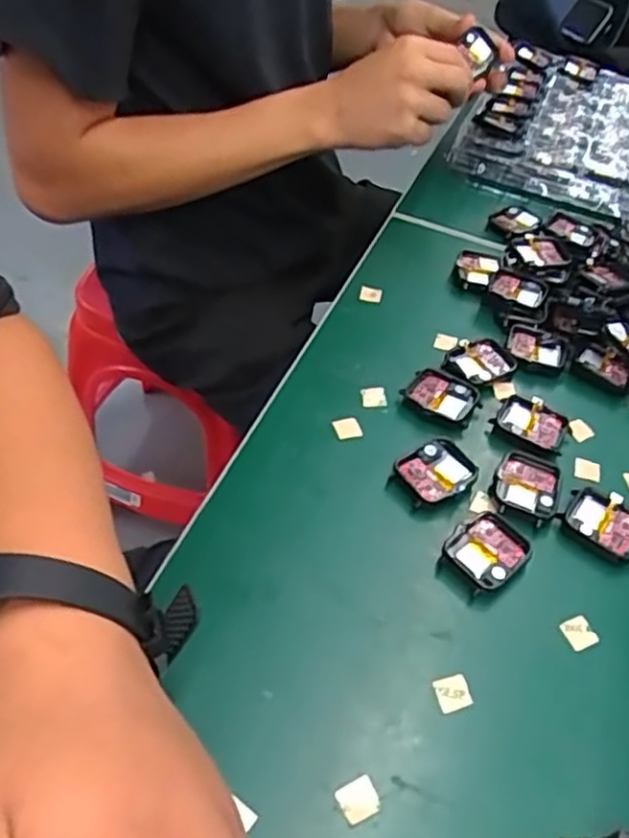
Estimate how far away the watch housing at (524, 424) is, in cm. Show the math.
Edge pixels: (500, 406), (563, 440)
True size ≈ 4.6 cm
Size in pixels = √((563 - 500)² + (440 - 406)²) = 72 px
Focal length ≈ 700 px
Depth = focal length × true size / size in pixels = 700 × 4.6 / 72 = 44.7 cm
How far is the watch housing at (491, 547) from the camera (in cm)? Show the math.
Edge pixels: (459, 525), (513, 579)
True size ≈ 4.1 cm
Size in pixels = √((513 - 459)² + (579 - 525)²) = 76 px
Depth = focal length × true size / size in pixels = 700 × 4.1 / 76 = 37.8 cm
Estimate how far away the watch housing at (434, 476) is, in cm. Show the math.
Edge pixels: (407, 491), (466, 455)
True size ≈ 4.0 cm
Size in pixels = √((466 - 407)² + (491 - 455)²) = 69 px
Depth = focal length × true size / size in pixels = 700 × 4.0 / 69 = 40.6 cm
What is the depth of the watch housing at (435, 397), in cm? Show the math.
Edge pixels: (409, 382), (473, 412)
True size ≈ 4.6 cm
Size in pixels = √((473 - 409)² + (412 - 382)²) = 71 px
Depth = focal length × true size / size in pixels = 700 × 4.6 / 71 = 45.4 cm
